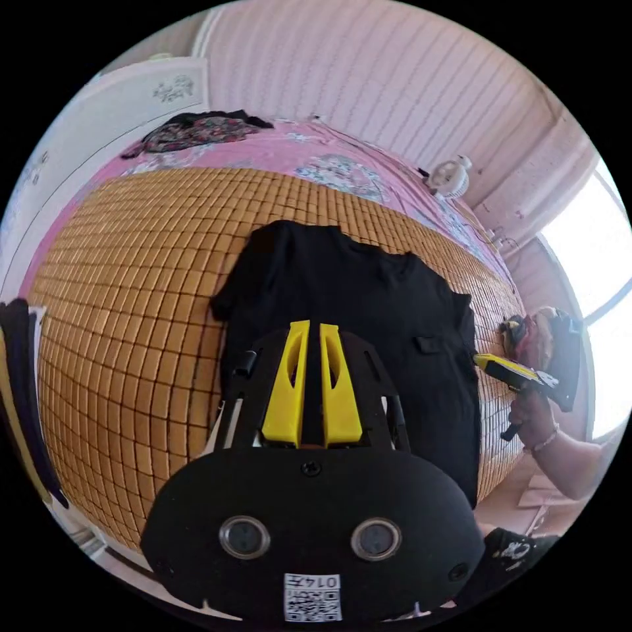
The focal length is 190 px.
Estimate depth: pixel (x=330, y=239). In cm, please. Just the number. 36.0
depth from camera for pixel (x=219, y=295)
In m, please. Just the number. 0.243
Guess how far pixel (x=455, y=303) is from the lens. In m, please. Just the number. 0.427
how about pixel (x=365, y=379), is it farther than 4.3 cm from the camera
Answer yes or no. Yes.
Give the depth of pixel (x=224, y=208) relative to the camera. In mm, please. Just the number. 326
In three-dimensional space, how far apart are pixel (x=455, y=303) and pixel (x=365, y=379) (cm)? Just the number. 50.3
